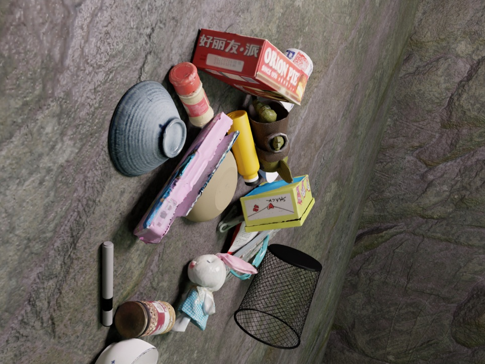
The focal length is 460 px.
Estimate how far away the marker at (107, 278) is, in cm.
66.8
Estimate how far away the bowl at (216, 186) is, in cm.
84.2
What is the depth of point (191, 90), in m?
0.674
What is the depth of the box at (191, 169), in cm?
72.0
